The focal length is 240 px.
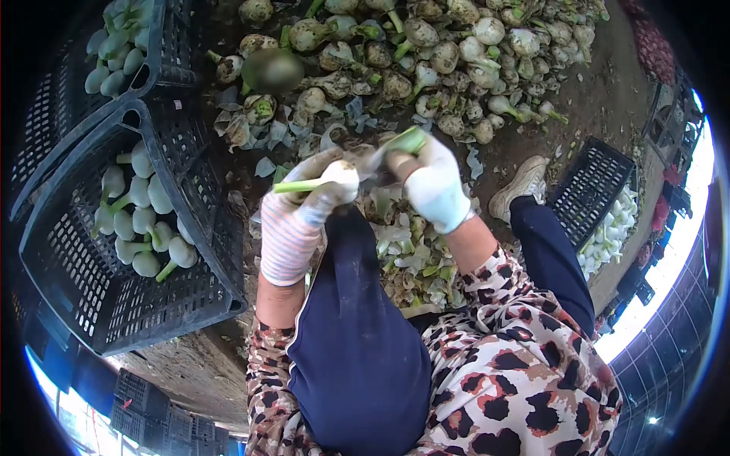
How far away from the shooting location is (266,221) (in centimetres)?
22.5

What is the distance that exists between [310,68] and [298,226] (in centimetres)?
31.1

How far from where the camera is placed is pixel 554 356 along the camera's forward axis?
0.462ft

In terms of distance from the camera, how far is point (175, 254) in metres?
0.316

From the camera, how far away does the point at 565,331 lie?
0.148 metres

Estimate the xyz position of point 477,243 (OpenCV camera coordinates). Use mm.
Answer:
(143, 9, 275)

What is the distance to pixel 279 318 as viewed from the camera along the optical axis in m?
0.268

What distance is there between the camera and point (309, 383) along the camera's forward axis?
0.553 ft

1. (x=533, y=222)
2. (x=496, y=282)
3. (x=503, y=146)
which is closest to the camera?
(x=496, y=282)

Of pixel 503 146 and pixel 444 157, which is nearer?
pixel 444 157

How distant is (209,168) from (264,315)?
281 millimetres

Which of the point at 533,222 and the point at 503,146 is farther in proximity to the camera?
the point at 503,146

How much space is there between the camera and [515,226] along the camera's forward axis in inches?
20.58

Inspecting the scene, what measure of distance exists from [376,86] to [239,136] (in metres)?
0.242

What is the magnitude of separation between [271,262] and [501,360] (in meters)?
0.256

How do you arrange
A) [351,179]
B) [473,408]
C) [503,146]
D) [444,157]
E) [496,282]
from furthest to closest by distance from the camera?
[503,146], [496,282], [444,157], [351,179], [473,408]

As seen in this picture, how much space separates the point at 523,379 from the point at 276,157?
48.3 cm

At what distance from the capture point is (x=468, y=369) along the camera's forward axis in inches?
6.99

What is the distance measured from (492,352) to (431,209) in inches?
6.70

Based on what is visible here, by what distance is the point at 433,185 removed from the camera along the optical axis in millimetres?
248

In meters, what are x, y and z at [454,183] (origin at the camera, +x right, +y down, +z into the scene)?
(0.104, -0.062, 0.255)

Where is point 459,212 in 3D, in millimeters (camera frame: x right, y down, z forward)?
(112, -28, 263)
